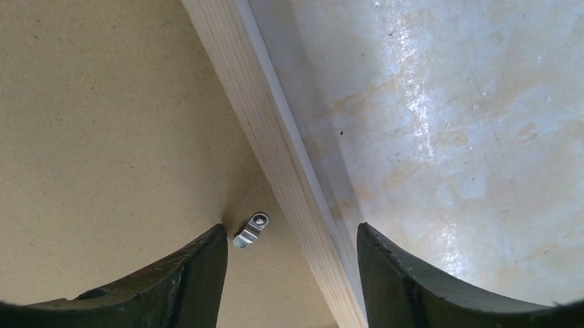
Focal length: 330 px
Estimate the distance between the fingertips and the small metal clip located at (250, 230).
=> Approx. 0.8 inches.
